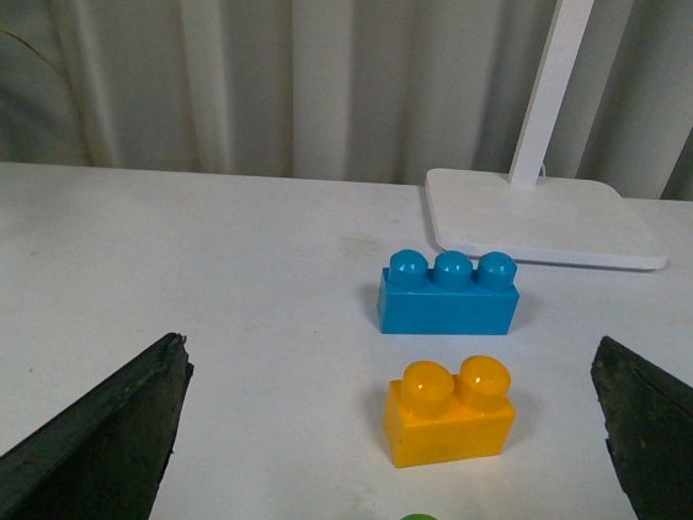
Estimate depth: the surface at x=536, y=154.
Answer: 54.5 cm
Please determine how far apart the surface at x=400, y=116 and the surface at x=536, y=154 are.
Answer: 18.6 cm
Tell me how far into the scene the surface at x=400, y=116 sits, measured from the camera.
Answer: 64.5 cm
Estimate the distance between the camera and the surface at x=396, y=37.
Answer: 58.7 cm
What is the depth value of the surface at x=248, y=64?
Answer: 58.8 cm
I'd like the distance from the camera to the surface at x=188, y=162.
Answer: 67.6 cm
